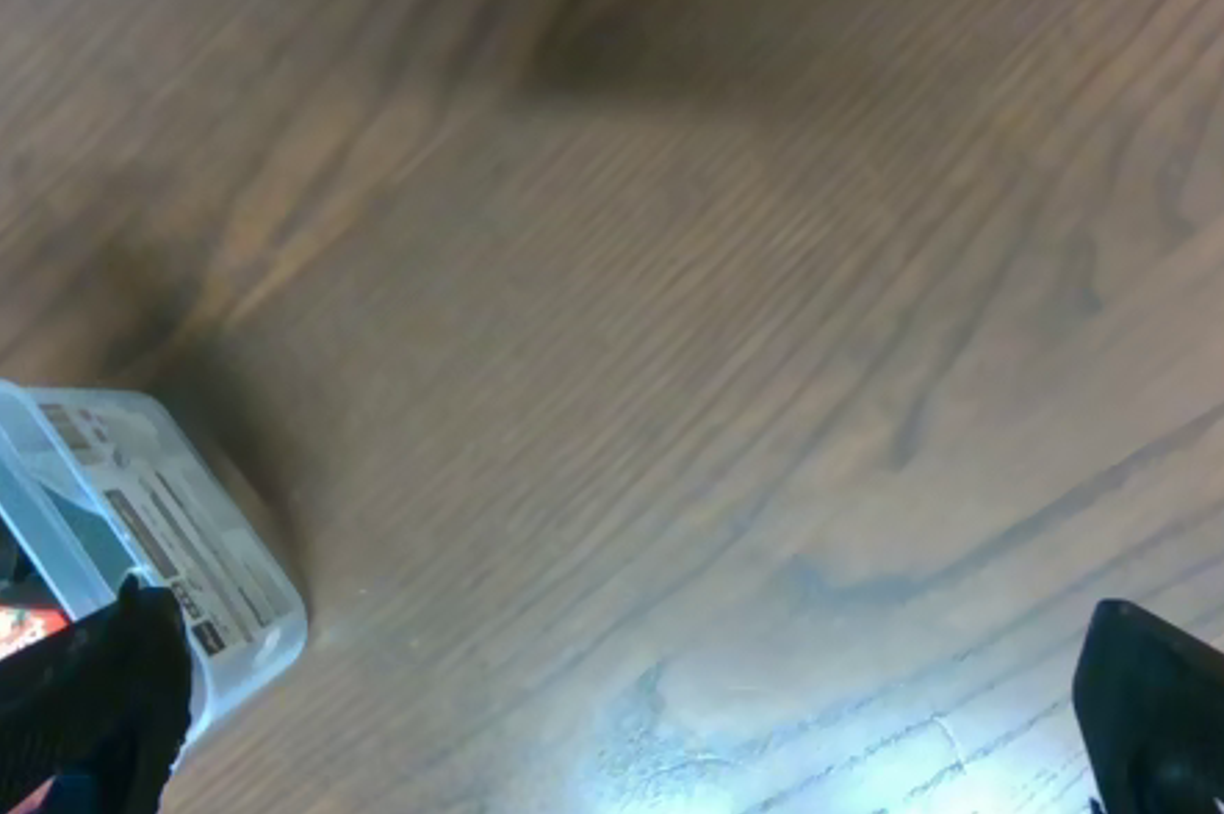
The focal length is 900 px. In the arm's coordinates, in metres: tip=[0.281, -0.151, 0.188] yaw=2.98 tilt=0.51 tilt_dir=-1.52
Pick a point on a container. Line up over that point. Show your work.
Container: at (76, 466)
Where the gripper would land: (706, 492)
Offset right in the image ≈ -0.167 m
Offset up in the image ≈ 0.010 m
Image right, in the arm's axes = (cos(yaw), sin(yaw)) = (cos(2.98), sin(2.98)) = (-0.987, 0.161)
Image up, in the arm's axes = (-sin(yaw), cos(yaw)) = (-0.161, -0.987)
Move = offset right · image right + offset up · image up = -0.167 · (-0.987, 0.161) + 0.010 · (-0.161, -0.987) = (0.163, -0.037) m
Goal = tip + move = (0.281, -0.151) + (0.163, -0.037) = (0.444, -0.188) m
Distance to move = √(0.163² + (-0.037)²) = 0.167 m
Already lined up (within 0.02 m)? 0.167 ≥ 0.02, so no
